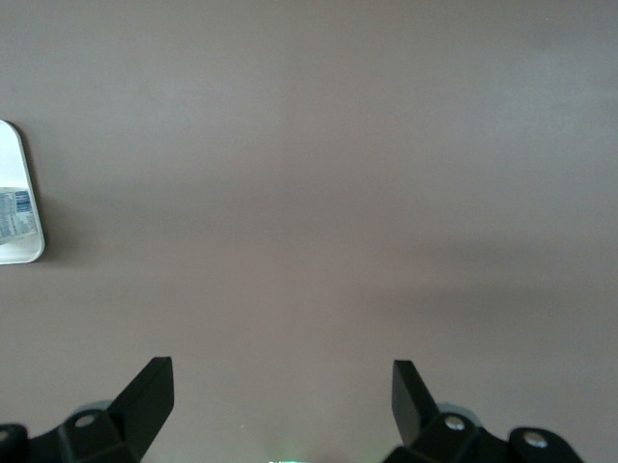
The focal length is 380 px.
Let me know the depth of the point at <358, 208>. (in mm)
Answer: I'd estimate 564 millimetres.
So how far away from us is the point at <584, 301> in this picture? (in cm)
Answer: 58.5 centimetres or so.
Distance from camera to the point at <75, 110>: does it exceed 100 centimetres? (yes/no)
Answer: no
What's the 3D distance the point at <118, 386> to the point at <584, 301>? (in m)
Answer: ~0.785 metres
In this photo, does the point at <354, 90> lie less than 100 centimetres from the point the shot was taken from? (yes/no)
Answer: yes
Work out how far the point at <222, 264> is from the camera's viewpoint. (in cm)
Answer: The camera is 58.9 centimetres from the point at <222, 264>.
